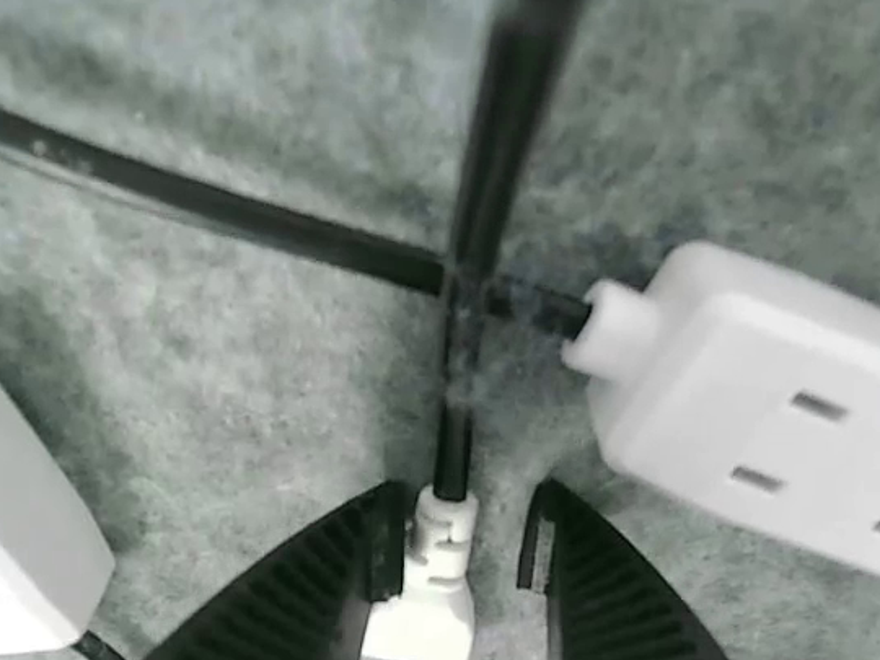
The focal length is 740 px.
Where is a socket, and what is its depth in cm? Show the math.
Pixel: (789, 440)
Endpoints: (729, 522), (827, 286)
Apparent span = sqrt((827 - 729)^2 + (522 - 286)^2) = 256 px
Physical span: about 3.3 cm
Depth = focal length * physical span / apparent span = 740 * 3.3 / 256 = 9.5 cm
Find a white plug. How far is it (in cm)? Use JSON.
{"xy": [422, 628], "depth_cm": 13.1}
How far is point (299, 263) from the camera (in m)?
0.102
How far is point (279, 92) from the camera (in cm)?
9.0
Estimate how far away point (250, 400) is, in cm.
11.6
